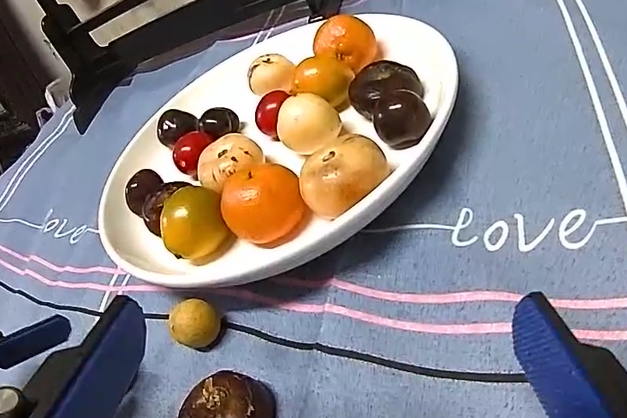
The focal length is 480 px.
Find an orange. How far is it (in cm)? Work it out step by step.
Pixel: (262, 205)
Edges: (222, 218), (299, 192)
Size in pixels = sqrt((299 - 222)^2 + (218 - 192)^2) = 81 px
Real size ≈ 4.3 cm
Depth = focal length * real size / size in pixels = 480 * 4.3 / 81 = 25.5 cm
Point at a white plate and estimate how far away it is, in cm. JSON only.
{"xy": [405, 40], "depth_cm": 32.3}
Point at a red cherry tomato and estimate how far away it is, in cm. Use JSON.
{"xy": [189, 145], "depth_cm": 31.8}
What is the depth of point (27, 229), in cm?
40.0
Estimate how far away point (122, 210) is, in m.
0.308
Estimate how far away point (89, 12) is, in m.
1.327
